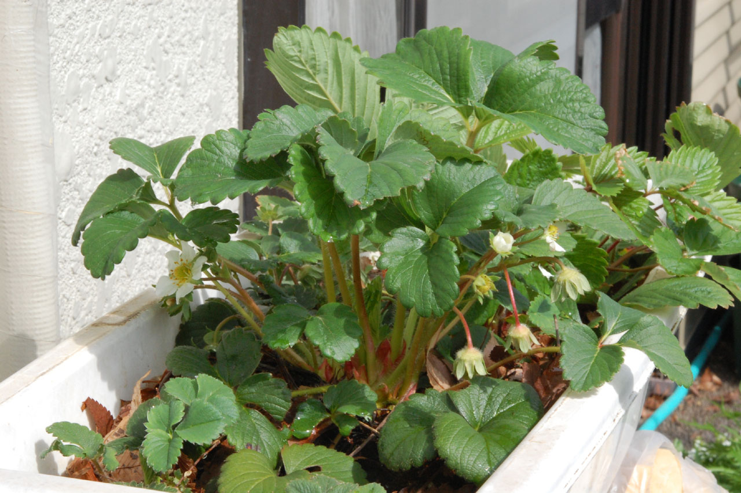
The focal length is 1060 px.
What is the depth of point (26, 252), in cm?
73.6
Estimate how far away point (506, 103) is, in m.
0.610
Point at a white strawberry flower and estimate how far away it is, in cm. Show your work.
Pixel: (180, 273)
Endpoints: (166, 296), (193, 249)
Size in pixels = sqrt((193 - 166)**2 + (296 - 249)**2) = 54 px
Actual size ~ 3.3 cm
Depth = focal length * actual size / size in pixels = 1060 * 3.3 / 54 = 64.8 cm
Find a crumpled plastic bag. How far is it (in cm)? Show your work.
Pixel: (661, 468)
Endpoints: (622, 461), (726, 490)
Size in pixels = sqrt((726 - 622)**2 + (490 - 461)**2) = 108 px
Actual size ~ 8.1 cm
Depth = focal length * actual size / size in pixels = 1060 * 8.1 / 108 = 79.5 cm
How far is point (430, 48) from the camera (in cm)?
62.0
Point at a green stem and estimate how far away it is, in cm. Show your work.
Pixel: (362, 310)
Endpoints: (351, 236), (373, 381)
Size in pixels = sqrt((373 - 351)**2 + (381 - 236)**2) = 147 px
Actual size ~ 8.8 cm
Depth = focal length * actual size / size in pixels = 1060 * 8.8 / 147 = 63.5 cm
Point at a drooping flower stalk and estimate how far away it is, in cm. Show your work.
Pixel: (511, 296)
Endpoints: (505, 267), (518, 325)
Size in pixels = sqrt((518 - 505)**2 + (325 - 267)**2) = 59 px
Actual size ~ 3.4 cm
Depth = focal length * actual size / size in pixels = 1060 * 3.4 / 59 = 61.1 cm
